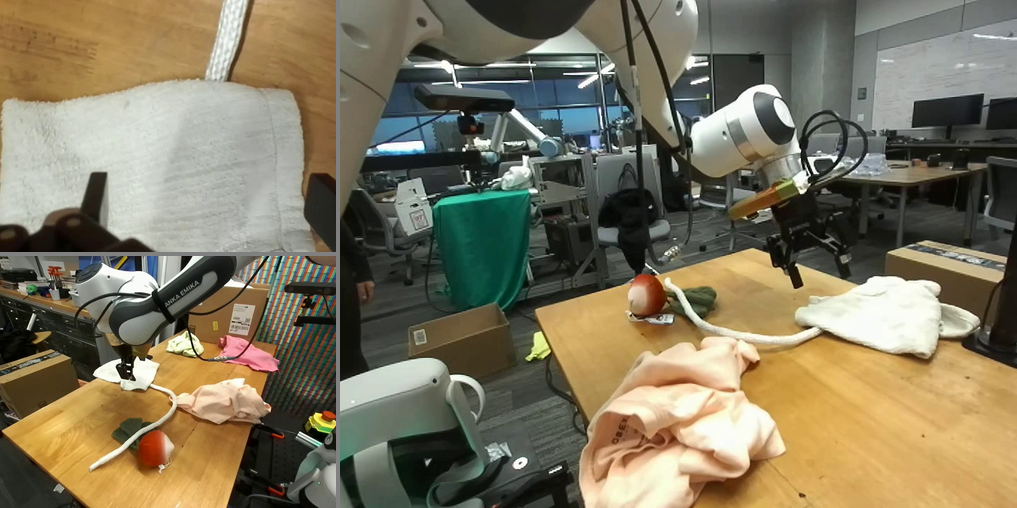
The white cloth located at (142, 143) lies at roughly 22.8 centimeters from the camera.
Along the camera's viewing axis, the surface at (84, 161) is 24.5 centimeters out.
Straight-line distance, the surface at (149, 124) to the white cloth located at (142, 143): 1.3 centimeters.
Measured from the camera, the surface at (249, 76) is 21.8 centimeters away.
